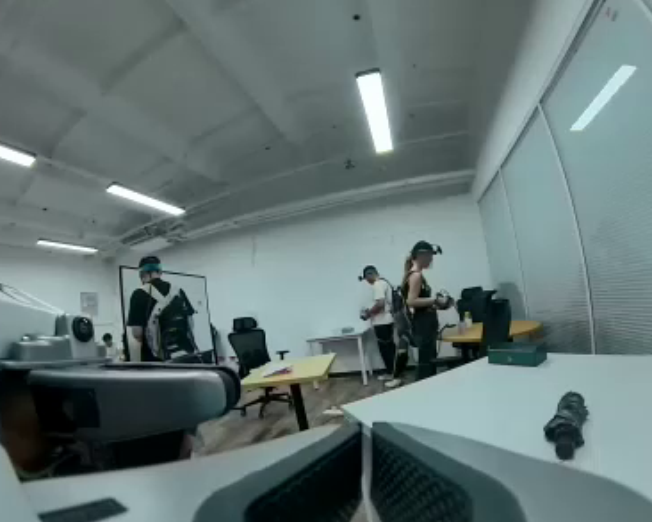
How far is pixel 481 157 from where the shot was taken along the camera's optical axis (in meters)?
2.836

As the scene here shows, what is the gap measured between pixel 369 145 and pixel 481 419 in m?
4.217

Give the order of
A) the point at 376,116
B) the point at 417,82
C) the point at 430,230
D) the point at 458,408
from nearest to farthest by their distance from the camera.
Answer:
1. the point at 458,408
2. the point at 376,116
3. the point at 417,82
4. the point at 430,230

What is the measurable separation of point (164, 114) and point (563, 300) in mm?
4465

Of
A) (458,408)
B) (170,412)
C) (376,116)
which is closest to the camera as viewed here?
(170,412)

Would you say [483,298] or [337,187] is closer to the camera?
[483,298]

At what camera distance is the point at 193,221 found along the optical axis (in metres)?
4.830

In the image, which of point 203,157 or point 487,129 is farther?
point 203,157

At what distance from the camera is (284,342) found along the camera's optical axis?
413.7 cm

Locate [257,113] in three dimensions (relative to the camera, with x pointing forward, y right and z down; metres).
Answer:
(3.251, -0.912, -1.879)

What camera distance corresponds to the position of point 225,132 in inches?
137.23

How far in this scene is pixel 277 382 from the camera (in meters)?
1.555

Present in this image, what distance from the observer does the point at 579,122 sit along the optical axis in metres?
1.033

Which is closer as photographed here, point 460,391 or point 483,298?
point 460,391

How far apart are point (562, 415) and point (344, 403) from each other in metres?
2.704

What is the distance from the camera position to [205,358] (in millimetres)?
2850

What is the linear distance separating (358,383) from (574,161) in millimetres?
3368

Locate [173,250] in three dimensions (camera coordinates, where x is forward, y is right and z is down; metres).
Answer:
(5.148, -3.034, -0.239)

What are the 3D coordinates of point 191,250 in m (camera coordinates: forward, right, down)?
(4.994, -2.564, -0.223)

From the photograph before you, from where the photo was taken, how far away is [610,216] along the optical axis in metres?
0.928

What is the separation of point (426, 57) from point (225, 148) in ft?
9.603

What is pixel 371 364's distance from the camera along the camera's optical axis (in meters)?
3.759

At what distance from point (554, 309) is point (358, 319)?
8.629 ft
